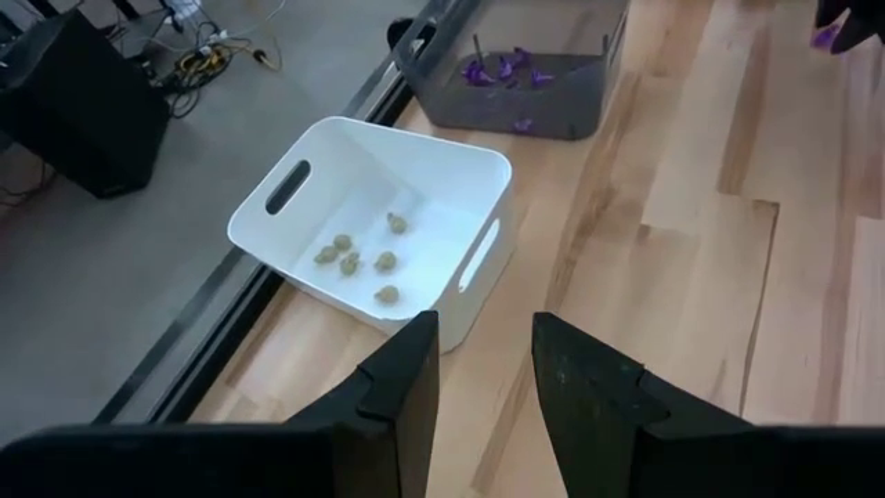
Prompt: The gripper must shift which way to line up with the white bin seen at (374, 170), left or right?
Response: left

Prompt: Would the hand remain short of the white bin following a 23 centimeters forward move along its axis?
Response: yes

